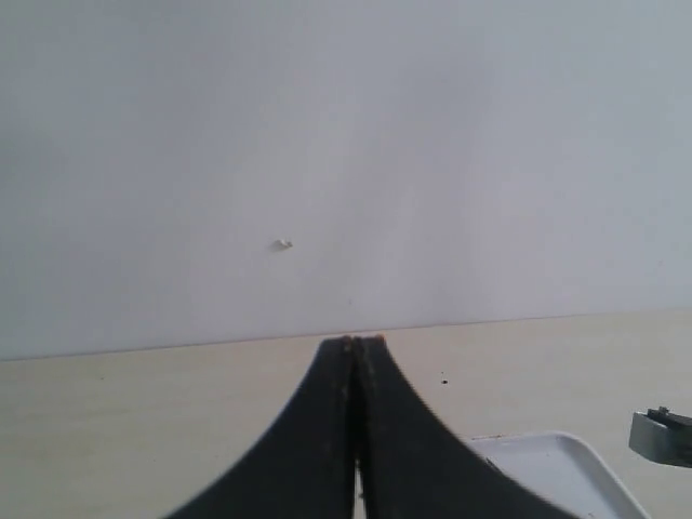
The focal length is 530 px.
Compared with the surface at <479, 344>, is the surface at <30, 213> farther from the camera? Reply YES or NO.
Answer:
NO
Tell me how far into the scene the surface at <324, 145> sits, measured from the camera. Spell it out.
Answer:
Twenty-three inches
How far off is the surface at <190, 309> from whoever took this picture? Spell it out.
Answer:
Twenty-four inches
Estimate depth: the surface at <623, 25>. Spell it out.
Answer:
Twenty-four inches
